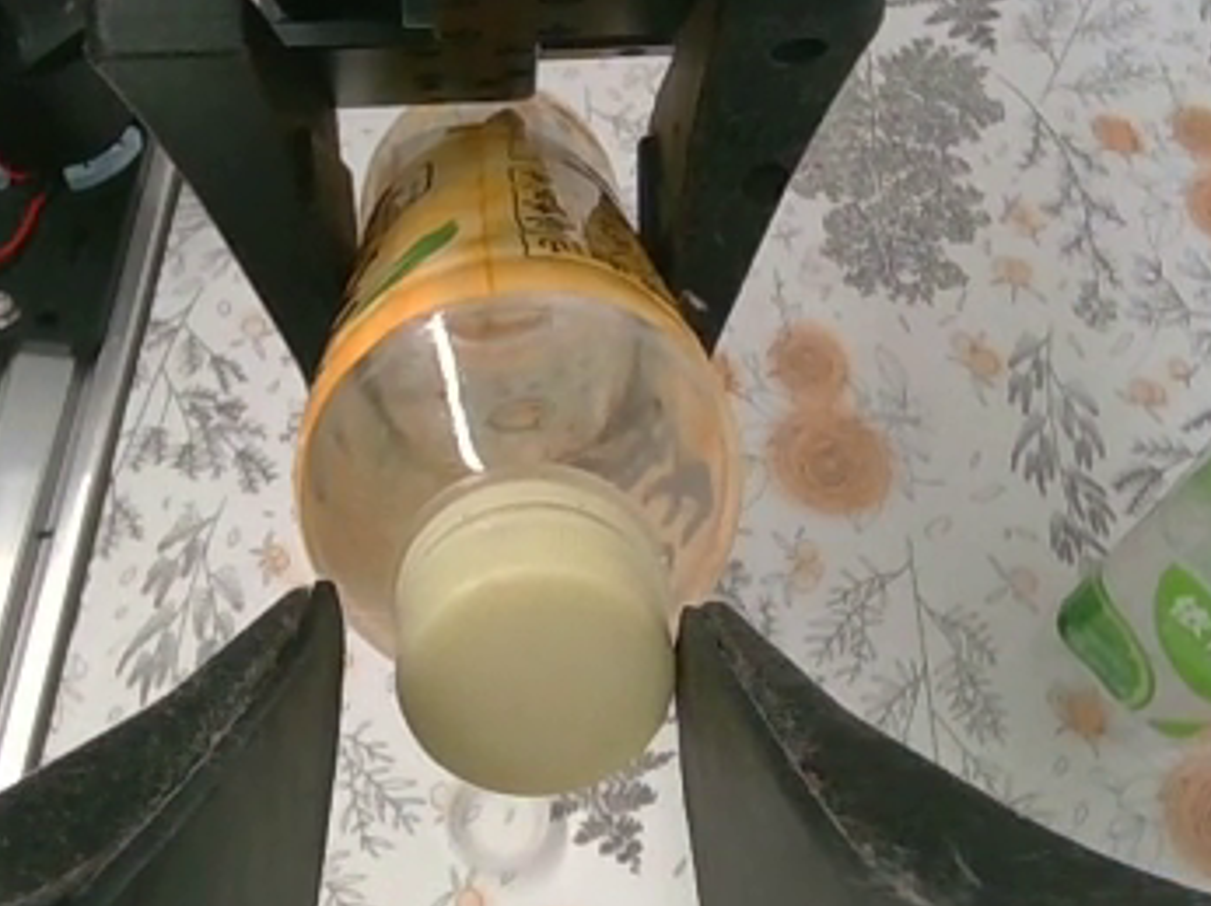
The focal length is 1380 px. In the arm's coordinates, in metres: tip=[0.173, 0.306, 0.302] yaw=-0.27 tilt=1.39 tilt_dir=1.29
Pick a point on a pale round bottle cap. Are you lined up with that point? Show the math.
Pale round bottle cap: at (533, 589)
Where the gripper would land if it went straight down: (505, 629)
Error right in the picture ≈ 0.002 m
Error up in the picture ≈ 0.001 m
Picture right, in the arm's axes = (cos(yaw), sin(yaw)) = (cos(-0.27), sin(-0.27)) = (0.964, -0.267)
Picture up, in the arm's axes = (-sin(yaw), cos(yaw)) = (0.267, 0.964)
Move = error right × picture right + error up × picture up = 0.002 × (0.964, -0.267) + 0.001 × (0.267, 0.964) = (0.002, 0.000) m
Target = tip + move = (0.173, 0.306) + (0.002, 0.000) = (0.175, 0.306) m
Distance to move = √(0.002² + 0.000²) = 0.002 m
Lined up (within 0.02 m)? 0.002 < 0.02, so yes
